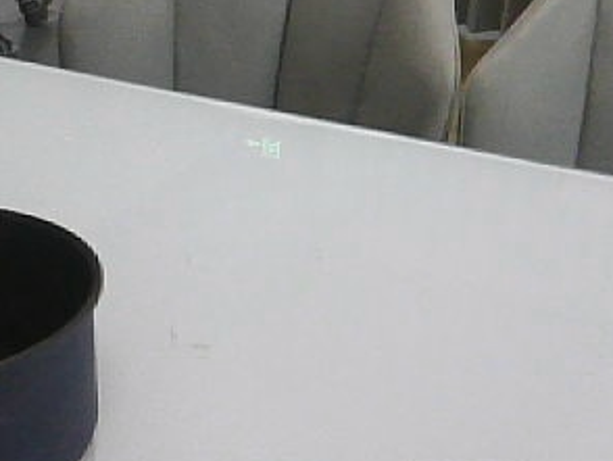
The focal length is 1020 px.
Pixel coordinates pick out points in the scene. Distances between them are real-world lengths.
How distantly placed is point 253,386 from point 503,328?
16.0cm

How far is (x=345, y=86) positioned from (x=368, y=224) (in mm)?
439

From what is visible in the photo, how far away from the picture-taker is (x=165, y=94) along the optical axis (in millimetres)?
970

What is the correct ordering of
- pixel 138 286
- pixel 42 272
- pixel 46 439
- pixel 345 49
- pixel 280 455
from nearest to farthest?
pixel 46 439
pixel 280 455
pixel 42 272
pixel 138 286
pixel 345 49

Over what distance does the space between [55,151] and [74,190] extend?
0.259 feet

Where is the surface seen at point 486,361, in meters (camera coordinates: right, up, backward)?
(0.102, -0.074, -0.568)

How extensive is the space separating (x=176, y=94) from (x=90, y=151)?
0.15 metres

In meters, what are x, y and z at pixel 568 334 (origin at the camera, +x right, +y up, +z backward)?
(0.156, -0.062, -0.598)

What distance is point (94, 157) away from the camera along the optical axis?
0.83 metres

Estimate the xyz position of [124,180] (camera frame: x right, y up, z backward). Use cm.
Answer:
(-13.8, 3.8, -78.6)

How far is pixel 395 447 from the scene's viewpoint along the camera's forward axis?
49.7 cm

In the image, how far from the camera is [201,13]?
1186mm

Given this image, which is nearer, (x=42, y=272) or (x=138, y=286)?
(x=42, y=272)

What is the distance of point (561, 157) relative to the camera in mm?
1046

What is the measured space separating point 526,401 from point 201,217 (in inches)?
11.54

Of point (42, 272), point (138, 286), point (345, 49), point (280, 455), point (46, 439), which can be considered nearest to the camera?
point (46, 439)

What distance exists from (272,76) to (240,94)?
0.140ft

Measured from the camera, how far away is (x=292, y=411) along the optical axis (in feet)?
1.70

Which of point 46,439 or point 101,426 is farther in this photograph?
point 101,426

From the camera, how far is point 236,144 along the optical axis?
859mm

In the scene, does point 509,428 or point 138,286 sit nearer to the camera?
point 509,428

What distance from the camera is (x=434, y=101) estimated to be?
3.382ft

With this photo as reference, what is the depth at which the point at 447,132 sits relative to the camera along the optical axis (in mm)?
1041
